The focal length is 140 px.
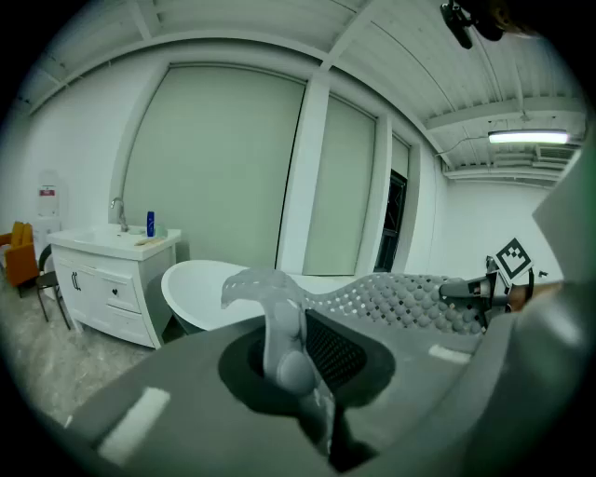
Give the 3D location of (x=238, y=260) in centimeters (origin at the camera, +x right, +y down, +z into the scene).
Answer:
(-50.4, 18.6, 111.7)

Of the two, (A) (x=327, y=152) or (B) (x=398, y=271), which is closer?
(A) (x=327, y=152)

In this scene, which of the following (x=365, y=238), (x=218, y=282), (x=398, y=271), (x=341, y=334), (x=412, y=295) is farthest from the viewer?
(x=398, y=271)

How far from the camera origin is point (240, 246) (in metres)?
1.106

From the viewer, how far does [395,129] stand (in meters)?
1.391

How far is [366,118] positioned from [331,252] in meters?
1.629

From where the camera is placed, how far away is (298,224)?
110.9cm

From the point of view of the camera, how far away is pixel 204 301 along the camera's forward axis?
2.154 ft

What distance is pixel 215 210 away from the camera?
39.08 inches

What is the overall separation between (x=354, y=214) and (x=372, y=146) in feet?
2.813

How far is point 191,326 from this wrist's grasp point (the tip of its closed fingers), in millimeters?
487

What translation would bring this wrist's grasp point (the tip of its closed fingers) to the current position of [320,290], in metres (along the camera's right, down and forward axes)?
(0.173, 0.376, 1.001)

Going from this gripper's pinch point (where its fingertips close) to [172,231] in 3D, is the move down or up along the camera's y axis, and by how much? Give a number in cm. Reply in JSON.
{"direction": "up", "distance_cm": 10.1}

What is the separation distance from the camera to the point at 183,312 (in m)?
0.354

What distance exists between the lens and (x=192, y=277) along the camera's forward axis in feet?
2.190

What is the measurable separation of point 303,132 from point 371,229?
1.148 metres

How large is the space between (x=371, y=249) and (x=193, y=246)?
166.8 cm

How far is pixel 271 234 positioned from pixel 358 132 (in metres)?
1.434

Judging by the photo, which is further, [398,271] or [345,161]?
[398,271]

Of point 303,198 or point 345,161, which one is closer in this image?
point 303,198

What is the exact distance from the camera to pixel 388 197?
1.657 metres

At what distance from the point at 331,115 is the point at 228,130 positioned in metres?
0.996

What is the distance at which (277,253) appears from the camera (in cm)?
122.0

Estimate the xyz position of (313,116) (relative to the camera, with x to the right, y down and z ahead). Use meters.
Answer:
(0.124, -1.048, 0.984)

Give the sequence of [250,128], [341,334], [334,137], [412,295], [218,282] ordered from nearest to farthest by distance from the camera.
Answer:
1. [341,334]
2. [412,295]
3. [218,282]
4. [250,128]
5. [334,137]

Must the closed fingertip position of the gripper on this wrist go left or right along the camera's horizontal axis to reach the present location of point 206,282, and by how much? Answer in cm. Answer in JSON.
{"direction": "left", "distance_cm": 57.0}

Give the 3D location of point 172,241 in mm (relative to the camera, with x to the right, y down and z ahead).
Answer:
(-785, 21, 701)
